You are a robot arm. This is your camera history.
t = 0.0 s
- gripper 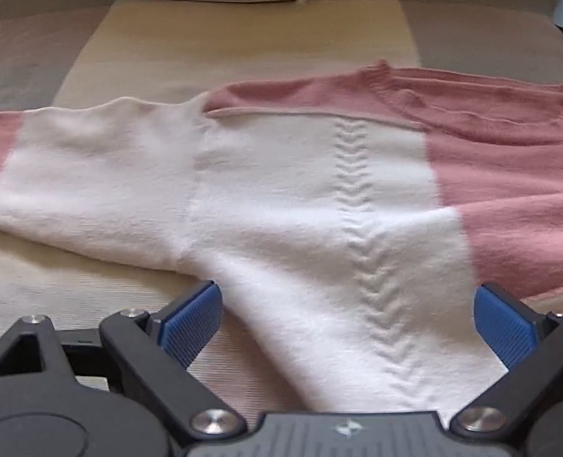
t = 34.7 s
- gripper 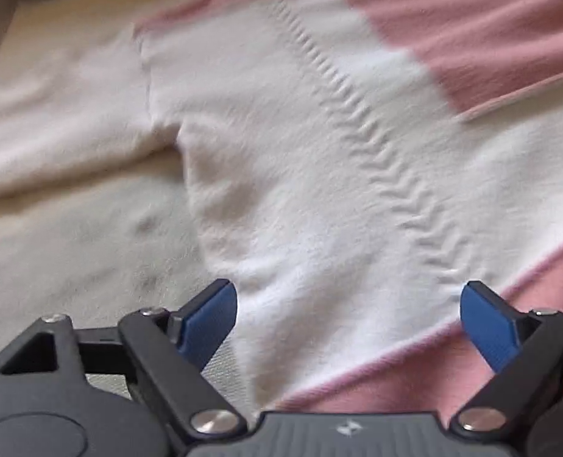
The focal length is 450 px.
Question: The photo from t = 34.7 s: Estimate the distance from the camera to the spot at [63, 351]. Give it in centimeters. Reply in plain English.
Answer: Roughly 8.6 cm from the viewpoint.

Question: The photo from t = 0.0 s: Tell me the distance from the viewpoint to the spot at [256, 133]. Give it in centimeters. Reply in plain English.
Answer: Around 33.3 cm.

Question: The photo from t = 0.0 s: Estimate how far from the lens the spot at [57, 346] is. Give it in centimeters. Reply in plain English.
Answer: Approximately 8.6 cm.

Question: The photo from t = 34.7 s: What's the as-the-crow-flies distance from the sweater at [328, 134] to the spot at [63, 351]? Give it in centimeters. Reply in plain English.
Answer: Estimated: 18.5 cm.

